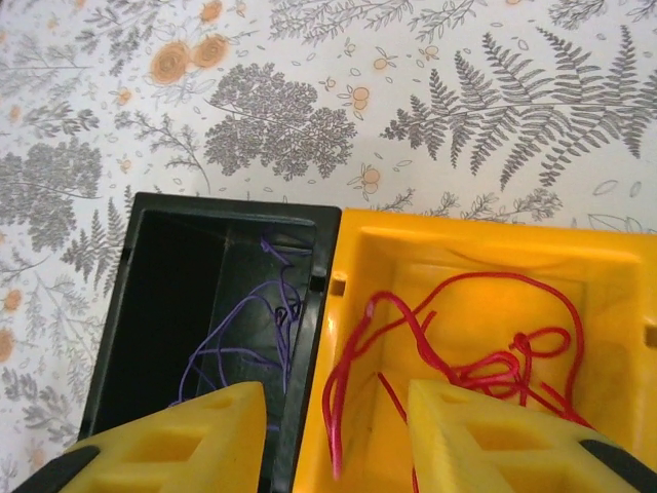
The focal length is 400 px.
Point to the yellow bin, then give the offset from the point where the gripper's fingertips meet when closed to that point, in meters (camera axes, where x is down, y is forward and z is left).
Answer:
[605, 277], offset (-0.023, 0.066, -0.109)

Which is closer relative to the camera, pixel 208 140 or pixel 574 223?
pixel 574 223

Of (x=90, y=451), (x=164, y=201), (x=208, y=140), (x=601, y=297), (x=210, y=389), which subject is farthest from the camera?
(x=208, y=140)

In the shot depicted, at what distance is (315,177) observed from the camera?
0.890 feet

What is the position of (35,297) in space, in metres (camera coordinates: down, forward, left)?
(0.044, 0.343, 0.257)

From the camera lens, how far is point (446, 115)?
0.248 meters

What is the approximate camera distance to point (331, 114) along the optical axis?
276 millimetres

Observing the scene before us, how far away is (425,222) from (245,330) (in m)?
0.154

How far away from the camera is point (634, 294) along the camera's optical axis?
0.136 metres

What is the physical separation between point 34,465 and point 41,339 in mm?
96

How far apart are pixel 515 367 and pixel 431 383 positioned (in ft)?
0.466

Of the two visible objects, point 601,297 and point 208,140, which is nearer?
point 601,297

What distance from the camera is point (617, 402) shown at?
140 mm

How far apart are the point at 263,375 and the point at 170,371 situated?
0.057m

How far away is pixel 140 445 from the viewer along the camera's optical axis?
0.217ft

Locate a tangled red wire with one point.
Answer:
[450,373]

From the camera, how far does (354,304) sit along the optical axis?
0.172 m

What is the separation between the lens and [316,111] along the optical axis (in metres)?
0.280

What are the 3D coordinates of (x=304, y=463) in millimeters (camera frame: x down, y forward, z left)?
(87, 159, 11)

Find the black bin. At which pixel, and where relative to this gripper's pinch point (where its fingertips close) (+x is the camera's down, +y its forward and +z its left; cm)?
(164,298), offset (-0.5, 14.1, 9.9)
